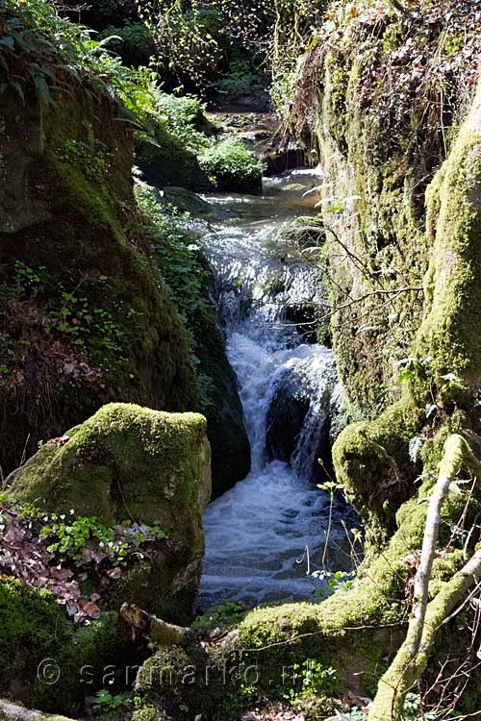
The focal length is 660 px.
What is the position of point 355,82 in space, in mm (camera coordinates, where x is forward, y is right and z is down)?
(6895, 1199, -2904)

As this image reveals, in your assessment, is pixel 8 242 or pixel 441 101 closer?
pixel 441 101

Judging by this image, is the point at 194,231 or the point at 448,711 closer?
the point at 448,711

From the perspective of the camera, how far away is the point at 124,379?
266 inches

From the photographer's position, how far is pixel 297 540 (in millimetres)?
7723

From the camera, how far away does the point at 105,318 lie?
6.96m

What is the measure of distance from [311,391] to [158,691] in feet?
20.2

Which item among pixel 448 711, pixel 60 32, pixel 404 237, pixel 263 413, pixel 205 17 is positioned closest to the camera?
pixel 448 711

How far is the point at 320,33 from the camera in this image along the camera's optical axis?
7918 millimetres

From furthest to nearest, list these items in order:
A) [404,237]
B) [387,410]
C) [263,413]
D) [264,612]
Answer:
[263,413] → [404,237] → [387,410] → [264,612]

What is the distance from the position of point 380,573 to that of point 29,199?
5.08 metres

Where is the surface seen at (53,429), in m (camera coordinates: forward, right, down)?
(6.21, -1.76, 0.65)

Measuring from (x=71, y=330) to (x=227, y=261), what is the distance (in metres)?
5.55

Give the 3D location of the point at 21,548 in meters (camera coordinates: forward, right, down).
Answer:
(4.19, -1.39, 1.19)

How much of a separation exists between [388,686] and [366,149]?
520cm

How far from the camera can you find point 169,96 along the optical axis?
58.0 ft

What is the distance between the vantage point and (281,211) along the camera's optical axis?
14930mm

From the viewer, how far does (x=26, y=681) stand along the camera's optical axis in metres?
3.69

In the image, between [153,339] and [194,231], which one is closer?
[153,339]

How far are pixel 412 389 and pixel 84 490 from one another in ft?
7.94

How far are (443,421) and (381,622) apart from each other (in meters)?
1.40

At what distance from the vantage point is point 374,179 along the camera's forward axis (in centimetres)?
659

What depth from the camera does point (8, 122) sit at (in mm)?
6715
